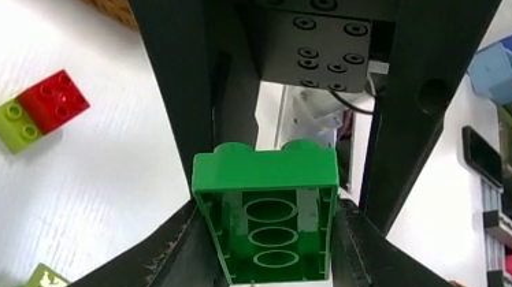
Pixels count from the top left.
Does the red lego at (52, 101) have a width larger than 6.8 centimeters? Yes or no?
no
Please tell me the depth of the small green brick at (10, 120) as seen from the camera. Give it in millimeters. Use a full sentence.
In camera coordinates, the small green brick at (10, 120) has a depth of 345 millimeters.
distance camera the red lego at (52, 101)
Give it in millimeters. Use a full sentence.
Measured from the camera, the red lego at (52, 101) is 351 millimeters away.
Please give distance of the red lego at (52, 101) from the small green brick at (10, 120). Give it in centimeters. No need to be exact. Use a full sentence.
A string stretched from the red lego at (52, 101) to the small green brick at (10, 120) would measure 3 centimeters.
